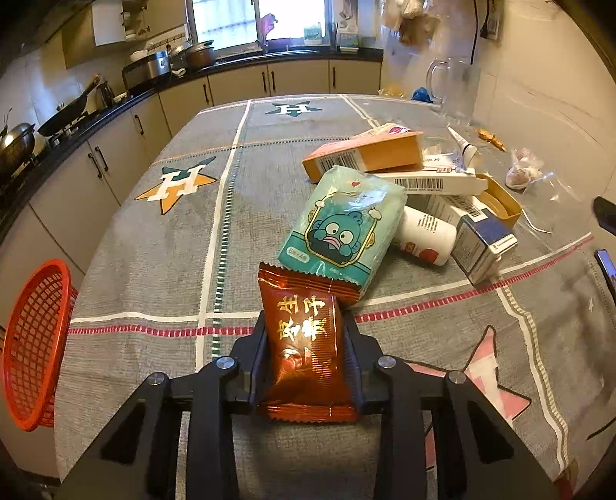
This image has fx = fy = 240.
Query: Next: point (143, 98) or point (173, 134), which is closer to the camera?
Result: point (143, 98)
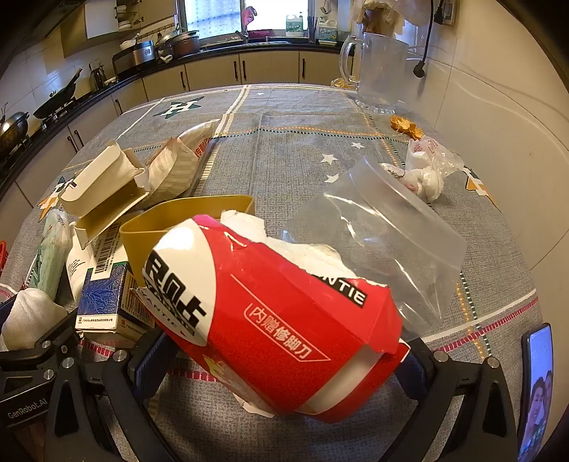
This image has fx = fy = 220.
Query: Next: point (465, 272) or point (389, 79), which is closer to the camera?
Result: point (465, 272)
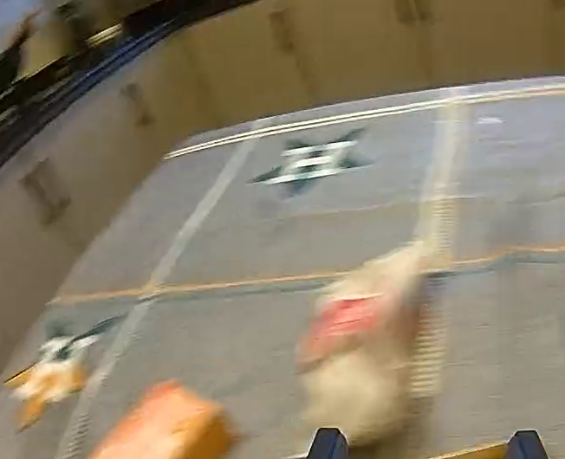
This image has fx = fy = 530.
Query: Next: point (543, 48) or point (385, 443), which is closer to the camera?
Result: point (385, 443)
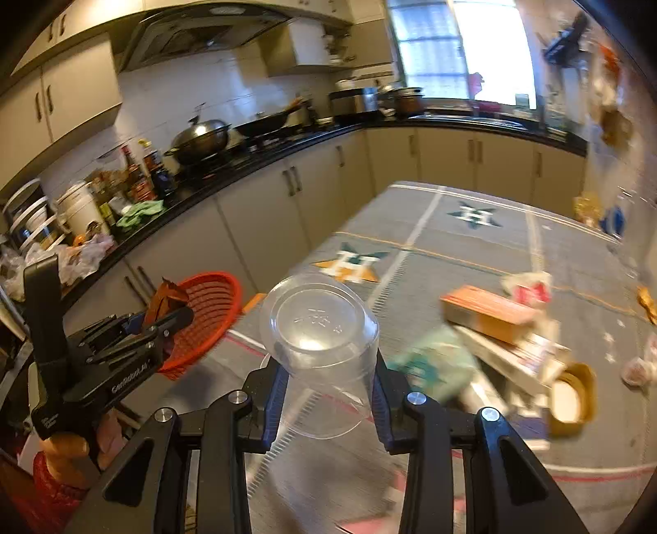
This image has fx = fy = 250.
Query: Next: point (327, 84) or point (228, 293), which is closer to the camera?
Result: point (228, 293)
